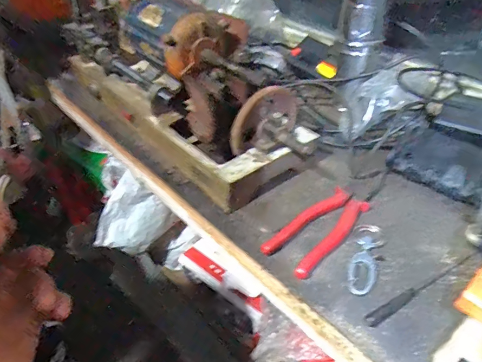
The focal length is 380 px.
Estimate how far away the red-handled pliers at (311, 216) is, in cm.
42.5
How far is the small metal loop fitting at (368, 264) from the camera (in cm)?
37.9
